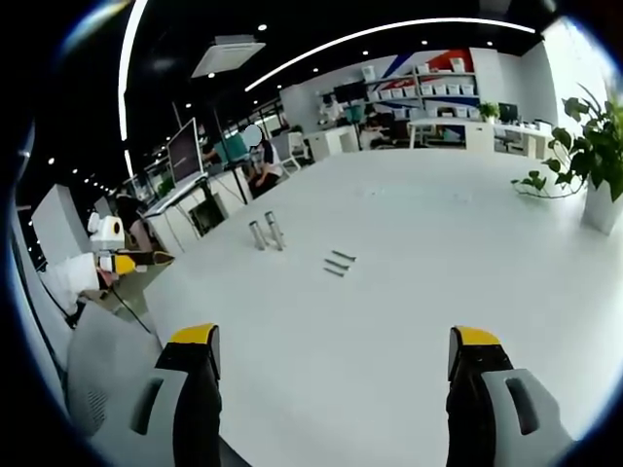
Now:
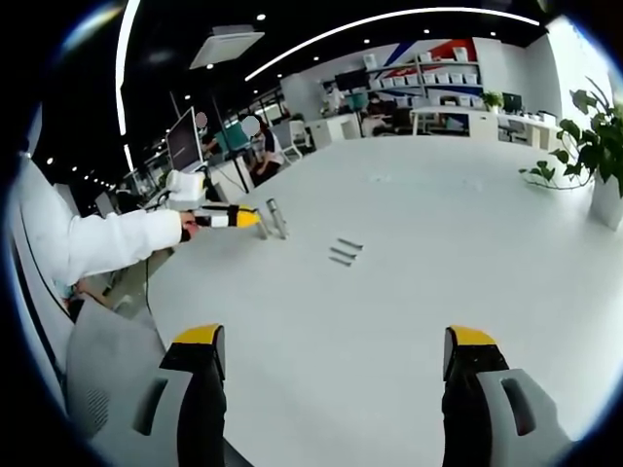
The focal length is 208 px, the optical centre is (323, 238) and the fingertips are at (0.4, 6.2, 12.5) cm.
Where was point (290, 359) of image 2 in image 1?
[284, 364]
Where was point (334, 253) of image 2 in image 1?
[328, 264]
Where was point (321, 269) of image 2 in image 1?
[315, 280]
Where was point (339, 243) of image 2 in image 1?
[333, 255]
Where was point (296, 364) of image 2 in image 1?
[290, 369]
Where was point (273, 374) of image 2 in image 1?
[268, 378]
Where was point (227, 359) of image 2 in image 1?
[221, 358]
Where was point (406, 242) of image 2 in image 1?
[398, 254]
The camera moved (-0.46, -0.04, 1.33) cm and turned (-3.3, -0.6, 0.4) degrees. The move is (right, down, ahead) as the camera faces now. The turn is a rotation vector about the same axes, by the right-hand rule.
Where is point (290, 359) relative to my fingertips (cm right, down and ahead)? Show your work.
In image 1: (284, 364)
Lens distortion: too large to triangulate
Depth by eye ~ 20.0 cm
Right of the camera ~ -3.7 cm
Down from the camera ~ 13.4 cm
From the fingertips = (right, down, depth) - fingertips = (-3.7, 13.4, 20.0) - (0.4, 6.2, 12.5) = (-4.1, 7.2, 7.5) cm
Would closing now pinch that exact spot? no
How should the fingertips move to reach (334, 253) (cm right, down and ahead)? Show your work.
In image 1: (328, 264)
Lens distortion: small
Without the rotation = (328, 264) rotated by (3.3, 0.6, -0.4) degrees = (330, 252)
Disparity in x = 330 - 334 = -4 px, too small to triangulate
Depth by eye ~ 32.7 cm
Right of the camera = (x - centre x) * depth / focal length = (334 - 323) * 32.7 / 208 = 1.7 cm
Down from the camera = (y - centre y) * depth / focal length = (253 - 238) * 32.7 / 208 = 2.4 cm
From the fingertips = (right, down, depth) - fingertips = (1.7, 2.4, 32.7) - (0.4, 6.2, 12.5) = (1.3, -3.8, 20.2) cm
Would closing now pinch that exact spot? no
